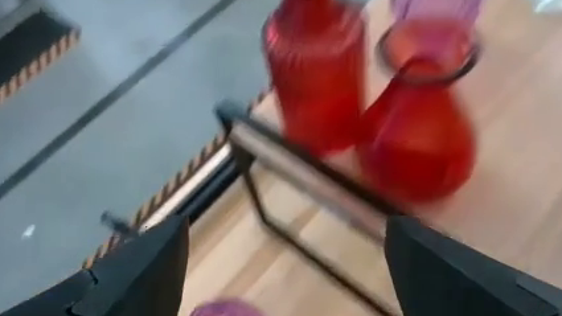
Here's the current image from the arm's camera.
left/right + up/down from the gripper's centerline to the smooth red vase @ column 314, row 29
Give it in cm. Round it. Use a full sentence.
The offset is 2 centimeters to the right and 4 centimeters up.
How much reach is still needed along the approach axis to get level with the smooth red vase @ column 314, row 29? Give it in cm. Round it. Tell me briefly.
Still 13 centimeters.
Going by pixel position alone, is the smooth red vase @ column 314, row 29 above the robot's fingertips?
Yes.
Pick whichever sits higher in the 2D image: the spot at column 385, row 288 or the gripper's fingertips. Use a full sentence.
In the 2D image, the gripper's fingertips appear higher than the spot at column 385, row 288.
